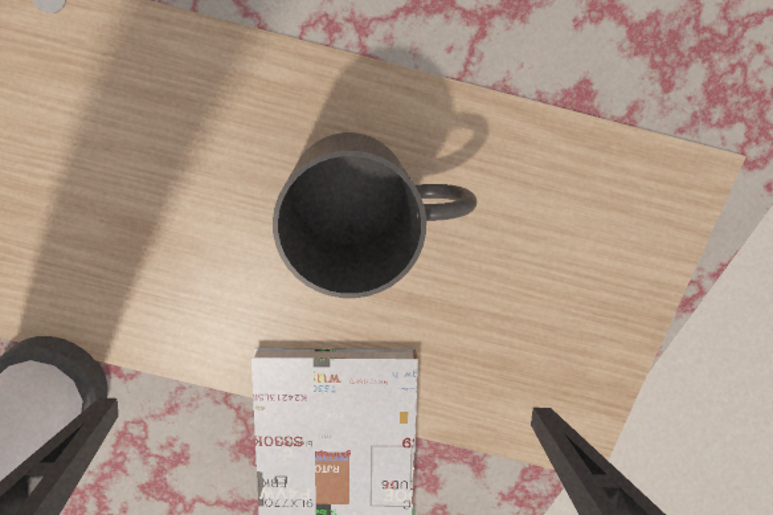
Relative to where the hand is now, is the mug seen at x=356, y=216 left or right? right
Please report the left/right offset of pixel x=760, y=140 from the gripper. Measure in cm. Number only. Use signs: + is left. -30.2
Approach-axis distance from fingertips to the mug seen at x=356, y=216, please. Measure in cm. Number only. 23.3
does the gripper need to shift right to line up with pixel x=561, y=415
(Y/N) Y.
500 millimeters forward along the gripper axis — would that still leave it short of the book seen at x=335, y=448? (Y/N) N.
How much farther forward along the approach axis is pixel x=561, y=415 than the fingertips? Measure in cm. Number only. 23.3
